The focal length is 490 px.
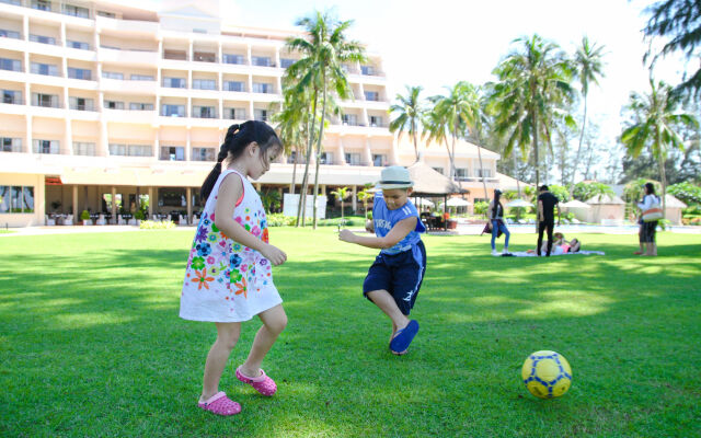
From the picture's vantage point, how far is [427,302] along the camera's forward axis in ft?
20.3

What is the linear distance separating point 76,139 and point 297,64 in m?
22.5

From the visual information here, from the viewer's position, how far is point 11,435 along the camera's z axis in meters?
2.50

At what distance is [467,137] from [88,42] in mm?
49325

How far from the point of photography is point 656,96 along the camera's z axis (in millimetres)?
36312

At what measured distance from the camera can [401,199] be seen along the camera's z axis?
3830mm

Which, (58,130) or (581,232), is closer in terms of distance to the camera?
(581,232)

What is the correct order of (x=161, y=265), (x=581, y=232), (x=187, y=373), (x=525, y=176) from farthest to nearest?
(x=525, y=176) > (x=581, y=232) > (x=161, y=265) > (x=187, y=373)

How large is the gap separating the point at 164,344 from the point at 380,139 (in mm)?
44330

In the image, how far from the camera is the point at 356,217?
38719 millimetres

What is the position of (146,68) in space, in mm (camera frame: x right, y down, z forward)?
(-17159, -12651, 40875)

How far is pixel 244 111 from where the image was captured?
44.0 metres

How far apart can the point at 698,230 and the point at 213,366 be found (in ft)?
118

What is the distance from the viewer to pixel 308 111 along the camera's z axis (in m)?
30.2

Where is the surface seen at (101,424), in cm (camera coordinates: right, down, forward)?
(-136, 112, 265)

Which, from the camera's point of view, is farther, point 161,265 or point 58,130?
point 58,130

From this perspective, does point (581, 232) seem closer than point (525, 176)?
Yes

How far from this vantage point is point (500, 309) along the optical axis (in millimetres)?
5809

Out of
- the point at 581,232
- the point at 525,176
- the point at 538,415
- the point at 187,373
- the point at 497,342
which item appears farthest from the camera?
the point at 525,176

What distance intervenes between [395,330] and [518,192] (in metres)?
43.1

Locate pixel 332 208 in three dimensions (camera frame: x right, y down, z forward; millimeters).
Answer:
(-1620, -933, 43625)

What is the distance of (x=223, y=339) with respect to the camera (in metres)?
2.78

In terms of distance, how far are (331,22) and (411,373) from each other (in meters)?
25.6
